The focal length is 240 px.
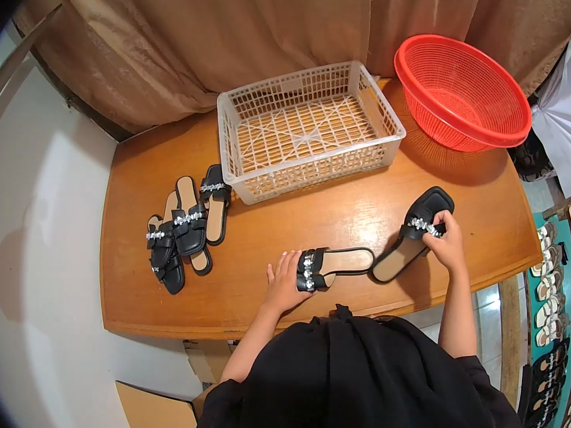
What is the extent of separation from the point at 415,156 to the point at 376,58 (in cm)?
38.1

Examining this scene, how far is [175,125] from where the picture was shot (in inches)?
32.35

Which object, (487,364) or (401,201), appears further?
(487,364)

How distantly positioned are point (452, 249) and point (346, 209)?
0.982 ft

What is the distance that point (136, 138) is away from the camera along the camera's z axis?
80.9 cm

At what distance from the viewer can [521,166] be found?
3.487ft

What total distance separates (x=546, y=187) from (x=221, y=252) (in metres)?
2.26

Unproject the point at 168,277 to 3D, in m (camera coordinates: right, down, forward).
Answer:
(-0.343, 0.179, 0.618)

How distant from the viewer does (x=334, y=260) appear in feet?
1.79

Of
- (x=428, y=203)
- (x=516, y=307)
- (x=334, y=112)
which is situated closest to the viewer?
(x=428, y=203)

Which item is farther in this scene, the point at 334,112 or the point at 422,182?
the point at 334,112

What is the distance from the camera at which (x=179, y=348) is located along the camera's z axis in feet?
3.58

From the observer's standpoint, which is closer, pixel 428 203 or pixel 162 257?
pixel 428 203

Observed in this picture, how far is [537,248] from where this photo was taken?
435 mm

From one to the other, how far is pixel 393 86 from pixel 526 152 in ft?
4.40

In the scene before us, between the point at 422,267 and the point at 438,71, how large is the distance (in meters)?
0.71

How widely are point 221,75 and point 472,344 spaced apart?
89.4cm

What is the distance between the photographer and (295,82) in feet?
2.09

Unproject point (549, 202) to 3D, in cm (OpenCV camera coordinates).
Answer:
(217.1, -10.9, 106.3)

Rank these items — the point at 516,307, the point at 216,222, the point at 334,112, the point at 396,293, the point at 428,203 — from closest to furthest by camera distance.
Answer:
the point at 428,203 < the point at 396,293 < the point at 216,222 < the point at 334,112 < the point at 516,307

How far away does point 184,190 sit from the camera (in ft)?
2.17

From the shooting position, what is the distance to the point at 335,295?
0.55 m

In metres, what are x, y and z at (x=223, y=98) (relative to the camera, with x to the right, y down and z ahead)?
(-0.187, -0.328, 0.618)
